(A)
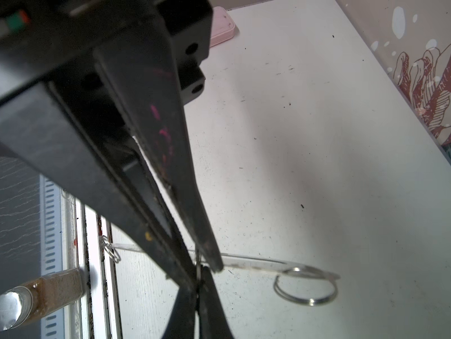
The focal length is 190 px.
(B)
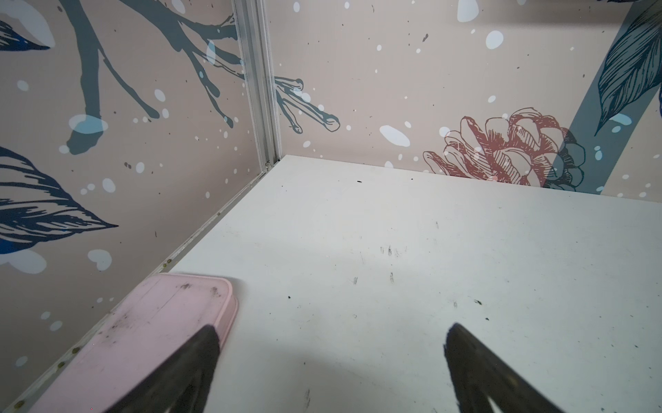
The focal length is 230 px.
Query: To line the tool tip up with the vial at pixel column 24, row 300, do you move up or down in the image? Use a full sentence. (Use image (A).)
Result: To point straight at the vial at pixel column 24, row 300, the robot's hand shifts in its camera picture down.
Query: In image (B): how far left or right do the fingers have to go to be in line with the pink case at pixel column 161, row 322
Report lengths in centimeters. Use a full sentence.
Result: The left-right offset of the pink case at pixel column 161, row 322 with respect to the end effector is 13.1 cm to the left.
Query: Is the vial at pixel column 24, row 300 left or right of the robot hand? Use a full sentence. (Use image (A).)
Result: The side of the gripper that the vial at pixel column 24, row 300 is on is the left.
